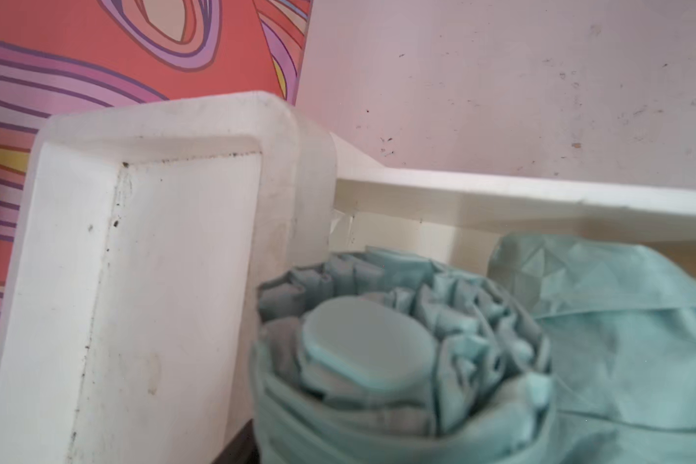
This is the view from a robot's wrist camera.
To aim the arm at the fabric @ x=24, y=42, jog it 321 mm left and 114 mm up.
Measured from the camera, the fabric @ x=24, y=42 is 303 mm away.
